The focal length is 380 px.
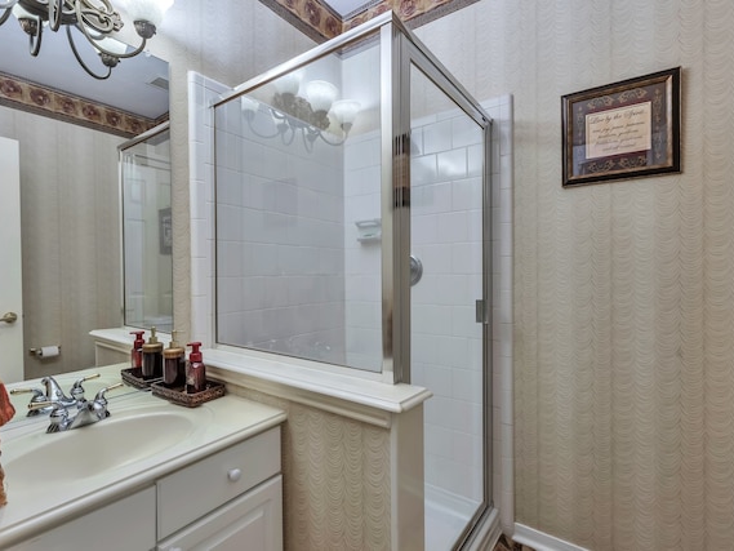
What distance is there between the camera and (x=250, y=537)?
100 cm

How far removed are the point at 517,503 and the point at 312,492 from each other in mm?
1053

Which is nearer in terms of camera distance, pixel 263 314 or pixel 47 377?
pixel 47 377

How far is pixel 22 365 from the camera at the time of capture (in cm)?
101

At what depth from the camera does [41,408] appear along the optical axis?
99cm

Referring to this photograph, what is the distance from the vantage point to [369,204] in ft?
4.87

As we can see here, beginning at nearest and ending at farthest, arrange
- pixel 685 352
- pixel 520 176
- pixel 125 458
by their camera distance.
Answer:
pixel 125 458 < pixel 685 352 < pixel 520 176

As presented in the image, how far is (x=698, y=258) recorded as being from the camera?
1307 mm

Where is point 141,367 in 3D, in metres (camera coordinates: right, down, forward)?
(-0.77, 0.31, 1.25)

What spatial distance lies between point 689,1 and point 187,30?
5.67 feet

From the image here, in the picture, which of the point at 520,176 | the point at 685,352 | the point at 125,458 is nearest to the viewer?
the point at 125,458

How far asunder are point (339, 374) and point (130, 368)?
0.73 meters

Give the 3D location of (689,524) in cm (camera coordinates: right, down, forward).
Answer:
(111, 86, 135)

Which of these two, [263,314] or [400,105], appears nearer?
[400,105]

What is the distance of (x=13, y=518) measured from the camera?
612 mm

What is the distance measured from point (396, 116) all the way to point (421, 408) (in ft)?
2.60

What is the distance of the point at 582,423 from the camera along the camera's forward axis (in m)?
1.51

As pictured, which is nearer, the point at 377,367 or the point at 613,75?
the point at 377,367

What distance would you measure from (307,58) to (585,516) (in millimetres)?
1992

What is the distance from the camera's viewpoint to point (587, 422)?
1.50 metres

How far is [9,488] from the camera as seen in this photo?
28.4 inches

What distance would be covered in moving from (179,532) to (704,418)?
1628 mm

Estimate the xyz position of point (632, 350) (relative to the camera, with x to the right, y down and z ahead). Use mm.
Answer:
(964, 273, 1419)
